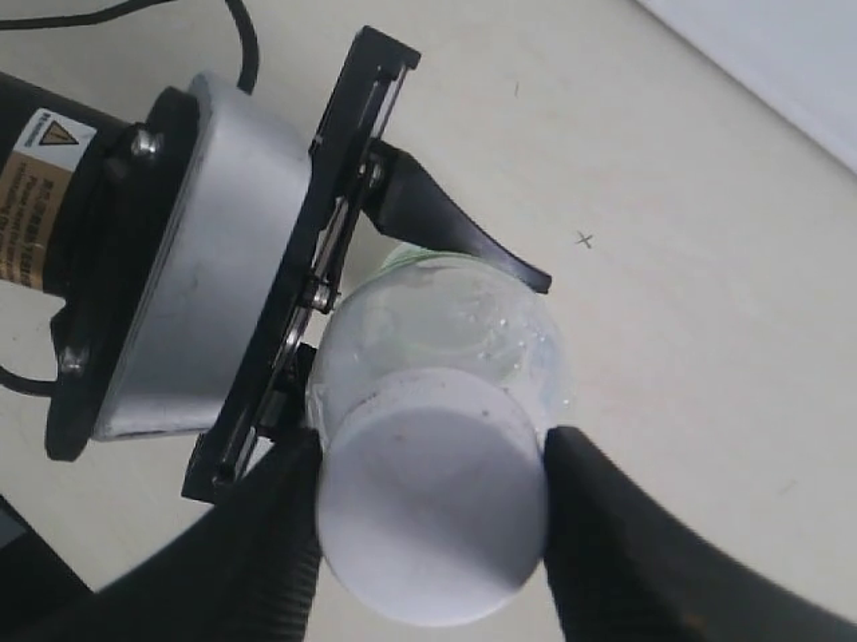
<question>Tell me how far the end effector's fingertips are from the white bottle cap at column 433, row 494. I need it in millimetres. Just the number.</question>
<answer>16</answer>
